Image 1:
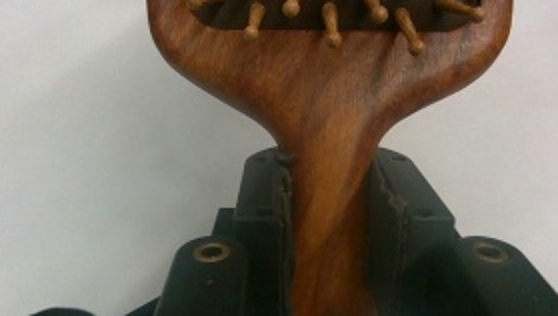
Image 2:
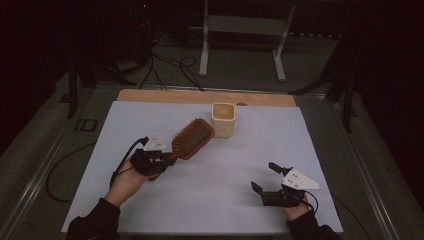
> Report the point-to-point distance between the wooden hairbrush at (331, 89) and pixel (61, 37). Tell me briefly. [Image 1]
Roughly 22 cm in a straight line.
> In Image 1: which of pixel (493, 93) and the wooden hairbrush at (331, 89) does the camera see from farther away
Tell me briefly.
Pixel (493, 93) is farther.
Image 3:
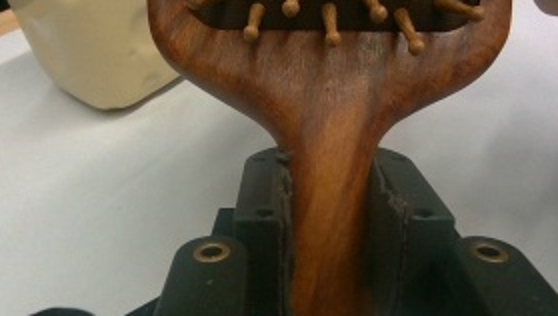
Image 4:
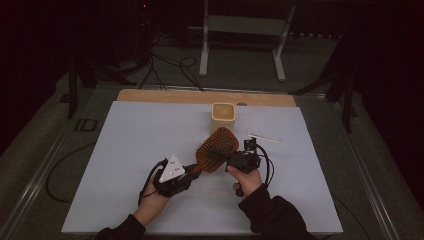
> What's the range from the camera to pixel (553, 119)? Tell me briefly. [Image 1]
22 cm.
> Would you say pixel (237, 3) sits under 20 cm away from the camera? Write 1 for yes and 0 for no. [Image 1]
1
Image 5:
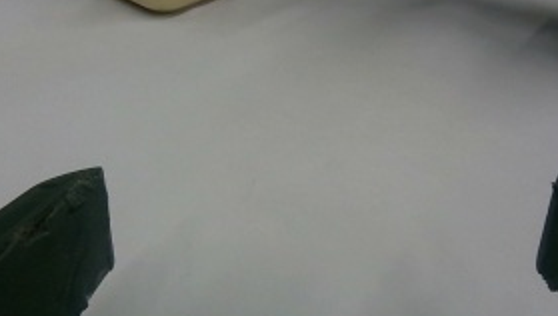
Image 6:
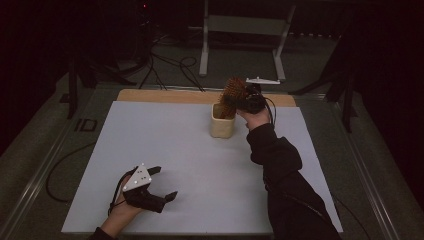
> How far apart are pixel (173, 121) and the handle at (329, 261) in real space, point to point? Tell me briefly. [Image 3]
About 20 cm, straight-line.
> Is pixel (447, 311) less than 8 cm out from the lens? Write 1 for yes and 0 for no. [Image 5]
0
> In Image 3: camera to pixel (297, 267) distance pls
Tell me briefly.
Around 9 cm.
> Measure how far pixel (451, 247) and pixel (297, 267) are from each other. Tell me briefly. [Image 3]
~3 cm
